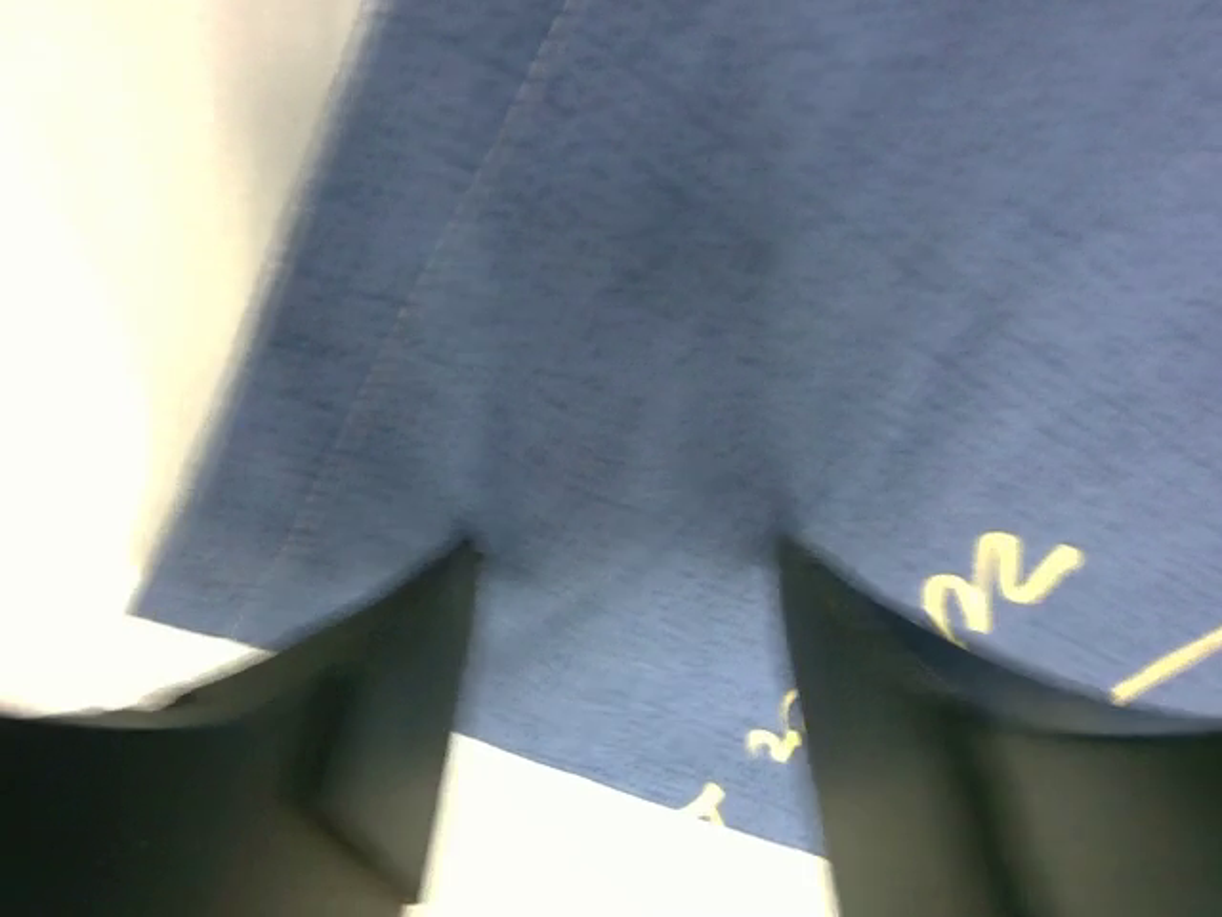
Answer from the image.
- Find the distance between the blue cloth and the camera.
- 11.4 centimetres, roughly.
